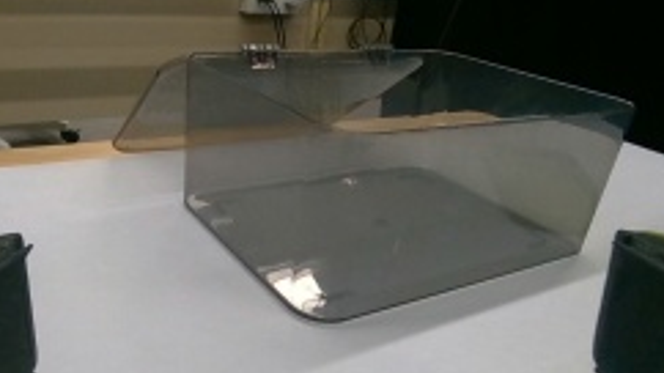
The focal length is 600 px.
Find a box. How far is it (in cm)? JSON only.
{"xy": [396, 179], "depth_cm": 26.8}
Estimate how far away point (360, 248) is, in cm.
27.7
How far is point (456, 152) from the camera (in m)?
0.279
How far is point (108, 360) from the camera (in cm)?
25.4
